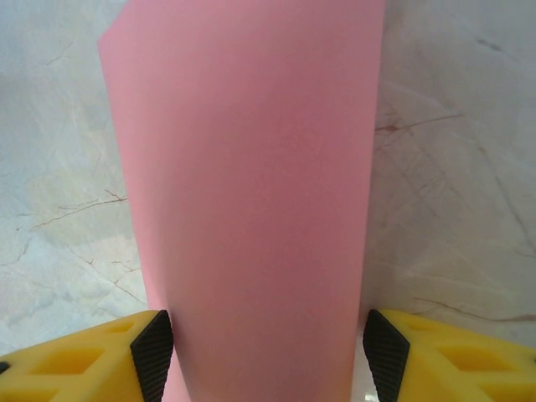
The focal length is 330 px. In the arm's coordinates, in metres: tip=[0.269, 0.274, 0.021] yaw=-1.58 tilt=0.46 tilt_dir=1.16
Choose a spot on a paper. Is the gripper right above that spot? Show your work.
Paper: at (251, 193)
Where the gripper would land: (269, 326)
Gap right in the image ≈ -0.003 m
Gap up in the image ≈ 0.039 m
Image right, in the arm's axes = (cos(yaw), sin(yaw)) = (cos(-1.58), sin(-1.58)) = (-0.009, -1.000)
Image up, in the arm's axes = (-sin(yaw), cos(yaw)) = (1.000, -0.009)
Move = gap right * image right + gap up * image up = -0.003 * (-0.009, -1.000) + 0.039 * (1.000, -0.009) = (0.039, 0.003) m
New position = tip + move = (0.269, 0.274) + (0.039, 0.003) = (0.308, 0.277) m
Length of the move = sqrt(0.039^2 + 0.003^2) = 0.039 m
Lined up (within 0.02 m)? 0.039 >= 0.02, so no
